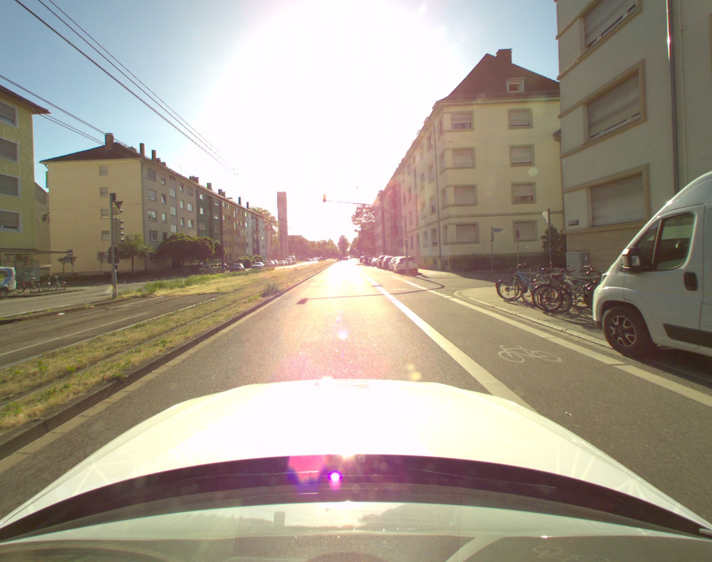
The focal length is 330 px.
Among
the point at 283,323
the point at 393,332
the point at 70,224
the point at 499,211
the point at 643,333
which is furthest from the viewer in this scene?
the point at 70,224

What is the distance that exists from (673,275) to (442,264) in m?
25.5

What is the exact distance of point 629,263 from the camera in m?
4.70

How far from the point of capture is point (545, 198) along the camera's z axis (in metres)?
27.7

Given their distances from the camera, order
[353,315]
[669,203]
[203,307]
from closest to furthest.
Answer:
[669,203] < [353,315] < [203,307]

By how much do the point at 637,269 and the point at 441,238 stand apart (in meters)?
26.1

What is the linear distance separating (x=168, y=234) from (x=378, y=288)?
43.7m

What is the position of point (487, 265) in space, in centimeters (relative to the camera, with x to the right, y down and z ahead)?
(912, -115, 2358)

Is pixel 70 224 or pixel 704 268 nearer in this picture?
pixel 704 268

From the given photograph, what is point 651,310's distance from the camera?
4698 millimetres

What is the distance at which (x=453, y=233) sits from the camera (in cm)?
2771

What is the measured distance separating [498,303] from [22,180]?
118 ft

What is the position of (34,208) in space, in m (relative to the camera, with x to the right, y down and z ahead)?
(-27.32, -6.01, 26.03)

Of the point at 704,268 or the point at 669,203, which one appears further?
the point at 669,203

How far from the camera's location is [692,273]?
4.10 metres

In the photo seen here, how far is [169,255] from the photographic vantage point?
4151 centimetres

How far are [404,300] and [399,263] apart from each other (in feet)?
55.1

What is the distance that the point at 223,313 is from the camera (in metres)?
8.82

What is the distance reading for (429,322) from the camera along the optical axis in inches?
301

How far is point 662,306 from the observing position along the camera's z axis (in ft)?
14.9

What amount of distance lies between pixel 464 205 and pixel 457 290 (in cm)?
1545

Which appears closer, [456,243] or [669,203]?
[669,203]

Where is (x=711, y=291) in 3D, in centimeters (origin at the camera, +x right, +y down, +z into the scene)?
(394, 10, 393)
